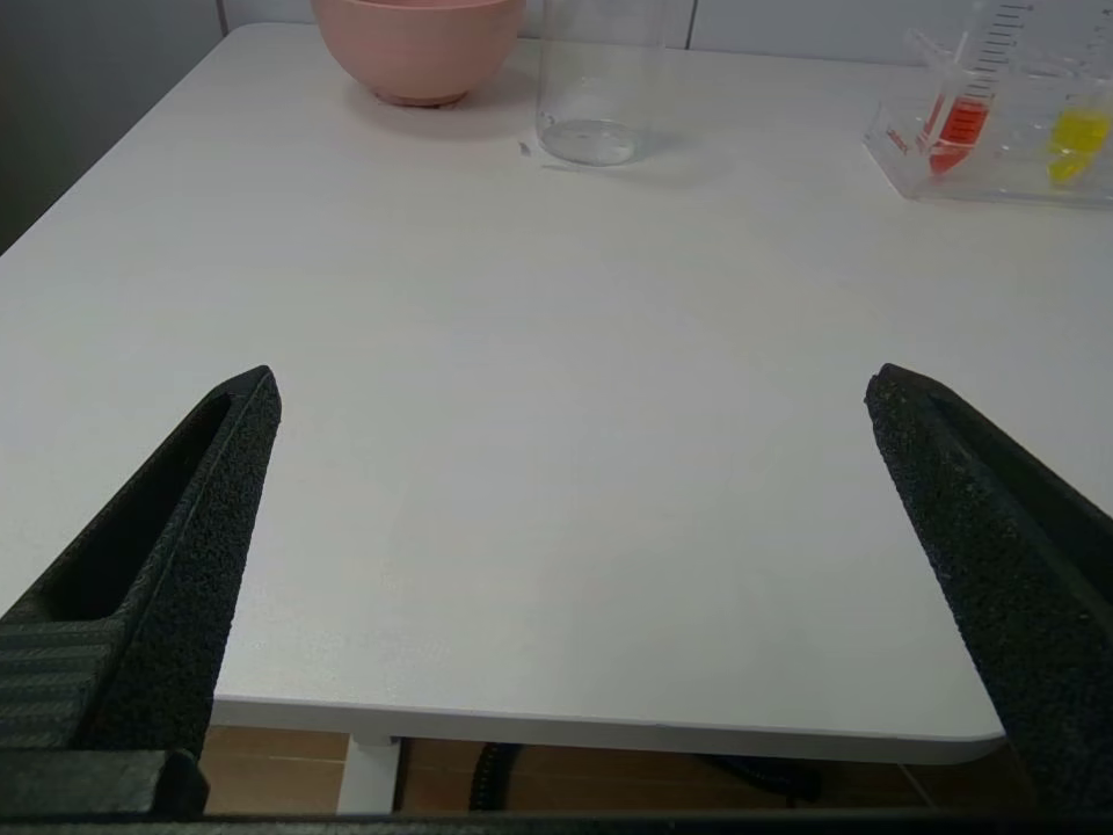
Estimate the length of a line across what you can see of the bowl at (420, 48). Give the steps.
True size ≈ 11.7 cm
Opposite edges: (332, 53), (508, 53)
Size in the image = 508 − 332 = 176 px
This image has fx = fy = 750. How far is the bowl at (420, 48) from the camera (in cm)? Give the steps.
Depth = focal length × true size / size in the image = 750 × 11.7 / 176 = 49.9 cm
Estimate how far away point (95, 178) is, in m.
0.426
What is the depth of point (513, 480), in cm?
28.0
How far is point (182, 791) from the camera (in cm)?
6.1
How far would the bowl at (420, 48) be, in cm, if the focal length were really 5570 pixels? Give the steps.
Depth = focal length × true size / size in the image = 5570 × 11.7 / 176 = 370.3 cm
